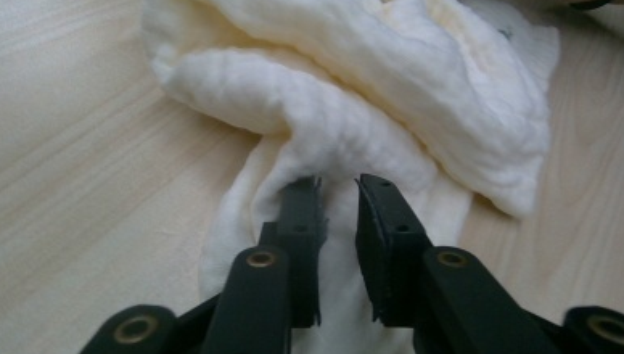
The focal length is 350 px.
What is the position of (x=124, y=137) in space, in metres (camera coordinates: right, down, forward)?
(-0.063, -0.013, 0.116)

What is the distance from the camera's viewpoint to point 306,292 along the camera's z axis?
72 millimetres

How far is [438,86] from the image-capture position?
0.102 m

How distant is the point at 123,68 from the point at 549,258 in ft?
0.581

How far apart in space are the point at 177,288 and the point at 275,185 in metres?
0.041

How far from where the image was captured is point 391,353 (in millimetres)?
103

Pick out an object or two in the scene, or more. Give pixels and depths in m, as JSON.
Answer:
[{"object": "bunched cloth", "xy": [349, 92], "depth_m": 0.106}]

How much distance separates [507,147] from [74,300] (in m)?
0.137

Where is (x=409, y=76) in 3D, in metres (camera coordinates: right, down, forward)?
(0.028, -0.029, 0.100)

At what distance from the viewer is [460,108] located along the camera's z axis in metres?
0.105

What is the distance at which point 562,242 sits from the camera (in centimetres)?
13.9

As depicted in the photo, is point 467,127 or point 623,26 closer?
point 467,127

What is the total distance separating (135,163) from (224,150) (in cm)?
2.9

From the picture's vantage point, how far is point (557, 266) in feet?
0.436

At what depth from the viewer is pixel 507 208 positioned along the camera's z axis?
5.33 inches

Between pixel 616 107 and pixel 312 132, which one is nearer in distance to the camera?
pixel 312 132

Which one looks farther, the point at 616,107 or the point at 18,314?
the point at 616,107

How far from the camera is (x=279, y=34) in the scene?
99mm
